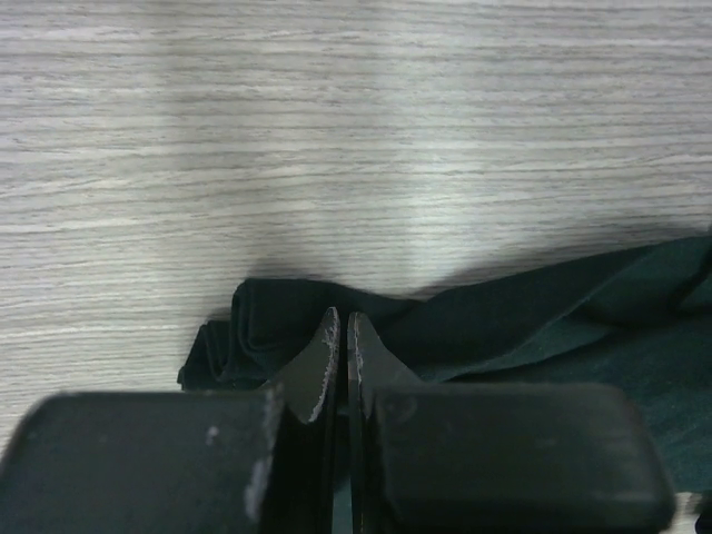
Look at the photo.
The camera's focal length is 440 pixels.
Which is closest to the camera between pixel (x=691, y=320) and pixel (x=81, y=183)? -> Pixel (x=81, y=183).
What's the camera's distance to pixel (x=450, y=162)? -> 0.138 m.
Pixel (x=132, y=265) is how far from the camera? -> 0.138 m.
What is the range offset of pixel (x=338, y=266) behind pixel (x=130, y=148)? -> 0.023 m.
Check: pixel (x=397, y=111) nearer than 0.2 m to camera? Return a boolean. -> True
